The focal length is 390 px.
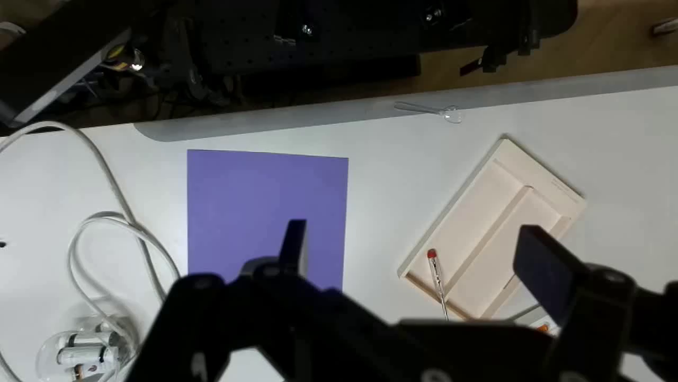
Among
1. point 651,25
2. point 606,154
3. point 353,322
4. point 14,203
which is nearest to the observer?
point 353,322

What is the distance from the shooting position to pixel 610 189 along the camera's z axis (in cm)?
69.1

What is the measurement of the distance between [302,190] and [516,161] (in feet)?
1.206

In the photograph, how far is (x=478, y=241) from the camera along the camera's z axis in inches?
26.84

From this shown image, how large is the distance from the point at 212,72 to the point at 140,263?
331 millimetres

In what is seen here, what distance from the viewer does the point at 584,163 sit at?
2.226 ft

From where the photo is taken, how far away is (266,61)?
578 millimetres

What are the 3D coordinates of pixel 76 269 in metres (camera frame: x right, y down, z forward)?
(-0.430, 0.124, 0.631)

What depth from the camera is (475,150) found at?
65.9cm

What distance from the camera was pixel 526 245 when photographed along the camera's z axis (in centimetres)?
15.2

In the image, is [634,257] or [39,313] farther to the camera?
[634,257]

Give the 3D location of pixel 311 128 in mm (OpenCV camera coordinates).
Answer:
(-48, -104, 628)

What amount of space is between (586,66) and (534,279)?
5.112 ft

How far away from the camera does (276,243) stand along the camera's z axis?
25.73 inches

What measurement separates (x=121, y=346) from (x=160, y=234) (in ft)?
0.622

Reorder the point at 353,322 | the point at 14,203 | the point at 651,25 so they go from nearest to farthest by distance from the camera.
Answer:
the point at 353,322 < the point at 14,203 < the point at 651,25

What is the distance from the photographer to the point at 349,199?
0.653 meters

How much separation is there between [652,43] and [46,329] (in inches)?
75.89

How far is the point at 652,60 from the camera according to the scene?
140.6cm

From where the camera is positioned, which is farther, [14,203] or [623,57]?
[623,57]

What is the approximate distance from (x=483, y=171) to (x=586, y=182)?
0.627 ft

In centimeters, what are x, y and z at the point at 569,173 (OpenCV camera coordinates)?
(39.9, -3.3, 67.9)
